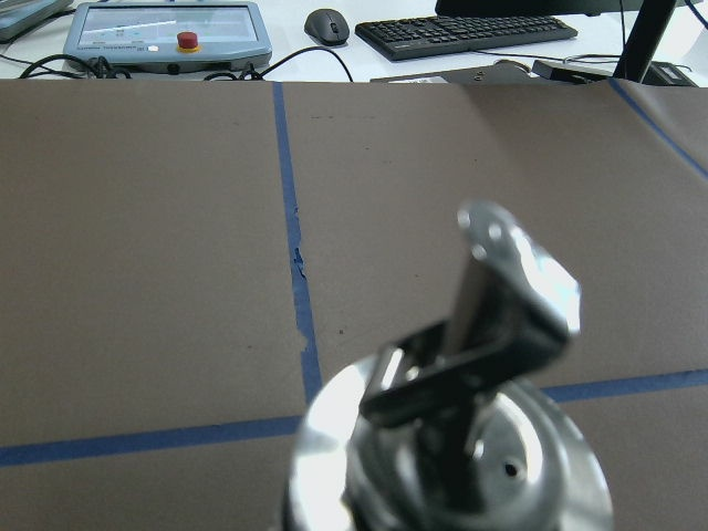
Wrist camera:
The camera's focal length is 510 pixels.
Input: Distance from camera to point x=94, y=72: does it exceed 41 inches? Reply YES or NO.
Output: NO
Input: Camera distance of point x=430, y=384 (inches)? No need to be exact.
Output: 6
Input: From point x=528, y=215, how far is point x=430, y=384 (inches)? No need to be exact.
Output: 12
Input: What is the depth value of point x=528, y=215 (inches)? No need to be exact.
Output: 16
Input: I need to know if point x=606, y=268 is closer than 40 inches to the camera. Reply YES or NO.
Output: YES
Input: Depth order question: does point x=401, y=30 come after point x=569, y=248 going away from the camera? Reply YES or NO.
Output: YES
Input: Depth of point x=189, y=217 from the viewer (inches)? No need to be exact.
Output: 15
